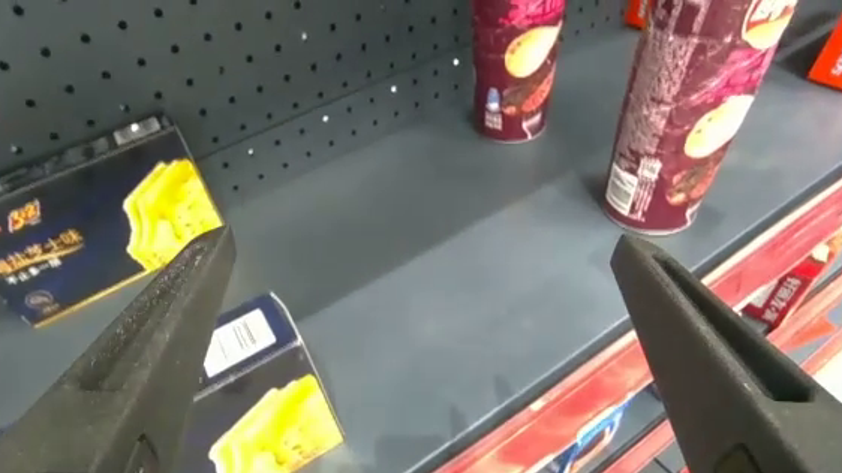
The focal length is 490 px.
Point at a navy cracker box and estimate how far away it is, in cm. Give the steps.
Location: (60, 229)
Edge pixels: (42, 159), (106, 292)
Apparent span = √((106 − 42)² + (292 − 159)²) = 148 px
Actual span ≈ 10.7 cm
Distance from the camera = focal length × actual span / apparent span = 490 × 10.7 / 148 = 35.4 cm
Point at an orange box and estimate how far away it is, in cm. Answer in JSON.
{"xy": [839, 66], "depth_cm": 44.9}
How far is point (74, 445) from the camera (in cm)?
6.8
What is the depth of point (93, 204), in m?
0.333
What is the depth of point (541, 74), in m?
0.410
